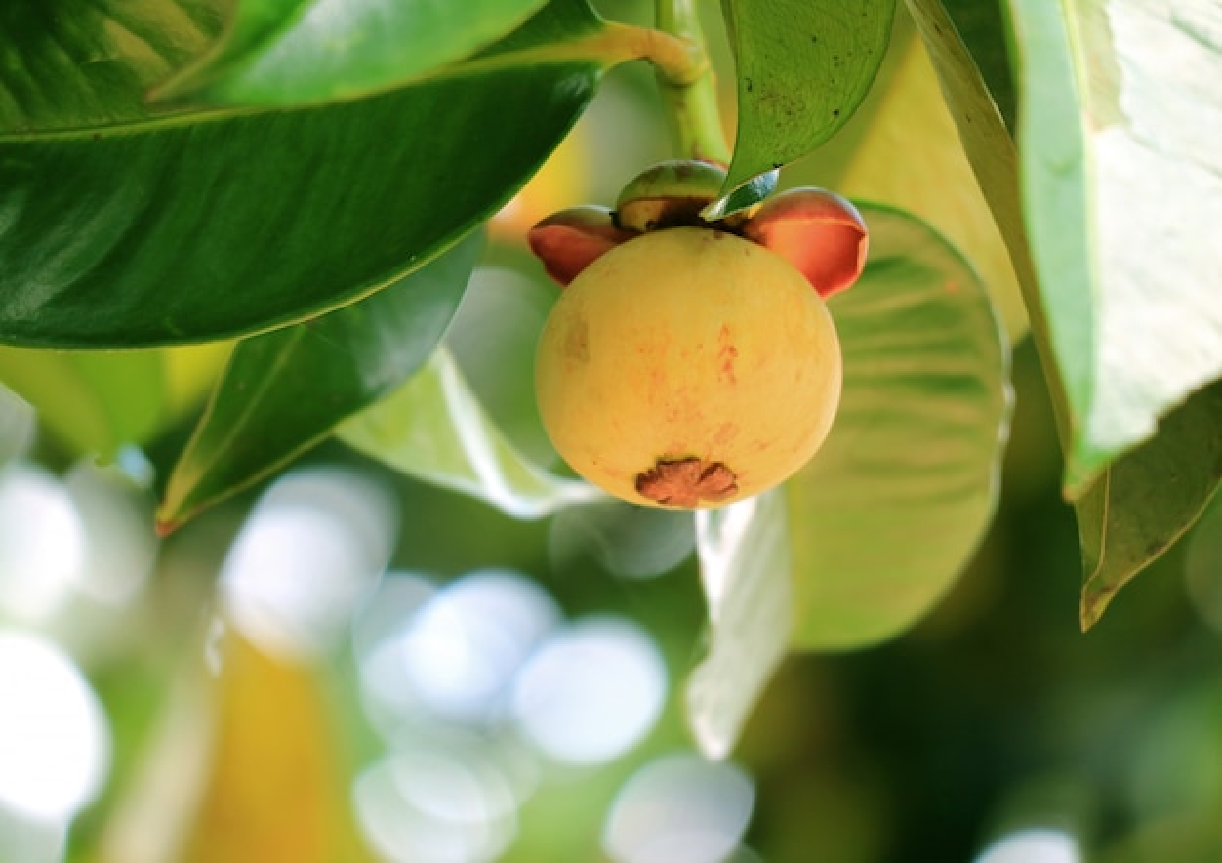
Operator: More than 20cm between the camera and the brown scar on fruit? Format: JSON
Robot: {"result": true}
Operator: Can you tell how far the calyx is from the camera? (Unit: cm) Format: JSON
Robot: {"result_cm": 43.4}
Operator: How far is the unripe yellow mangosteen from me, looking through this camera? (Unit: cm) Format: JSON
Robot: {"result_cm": 40.8}
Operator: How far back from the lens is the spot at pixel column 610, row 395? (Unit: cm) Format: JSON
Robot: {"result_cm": 41.3}
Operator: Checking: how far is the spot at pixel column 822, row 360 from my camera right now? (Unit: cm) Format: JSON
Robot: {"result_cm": 41.8}
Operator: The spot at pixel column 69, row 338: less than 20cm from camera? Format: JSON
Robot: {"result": false}
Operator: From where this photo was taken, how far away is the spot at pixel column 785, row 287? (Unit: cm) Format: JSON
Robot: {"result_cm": 41.6}
